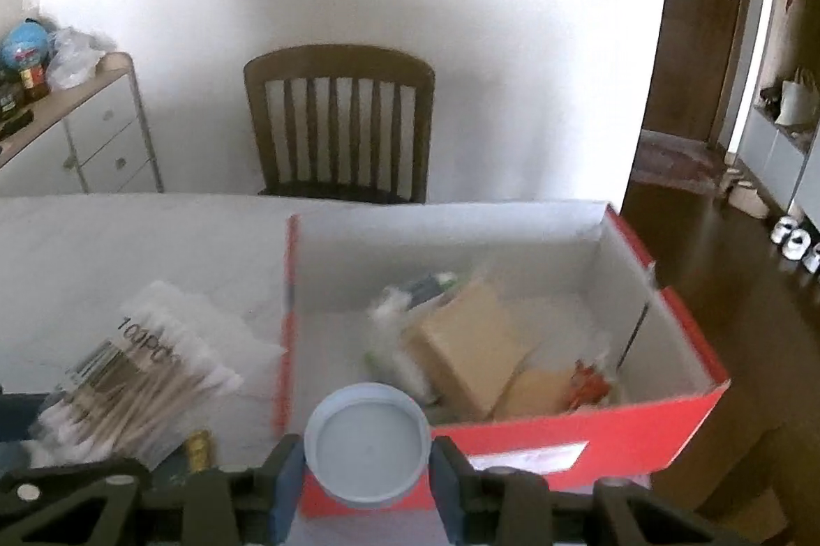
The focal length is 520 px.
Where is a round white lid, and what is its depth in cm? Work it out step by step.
Location: (366, 442)
Opposite edges: (340, 388), (396, 501)
Size in pixels = sqrt((396 - 340)^2 + (501 - 388)^2) = 126 px
Actual size ≈ 3.6 cm
Distance = focal length * actual size / size in pixels = 520 * 3.6 / 126 = 14.9 cm
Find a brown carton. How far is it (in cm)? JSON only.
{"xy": [471, 342], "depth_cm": 35.7}
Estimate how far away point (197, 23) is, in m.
1.053
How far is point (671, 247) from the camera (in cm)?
178.4
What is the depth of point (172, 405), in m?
0.172
